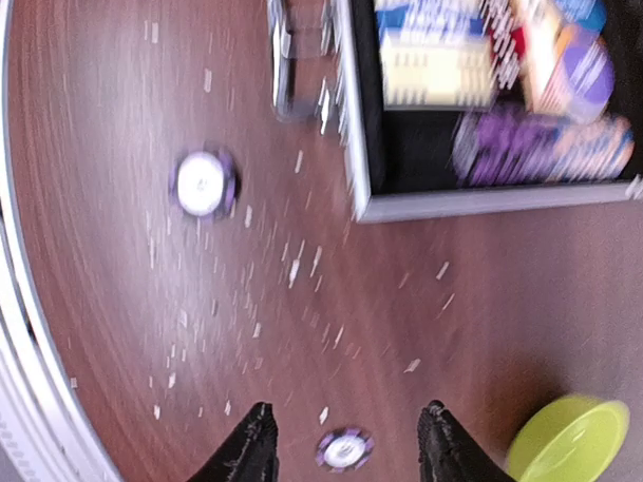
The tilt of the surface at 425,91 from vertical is 88°.
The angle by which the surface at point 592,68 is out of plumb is 88°.
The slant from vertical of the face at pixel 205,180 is 88°.
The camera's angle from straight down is 10°.
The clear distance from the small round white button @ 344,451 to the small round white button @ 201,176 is 0.17 metres.
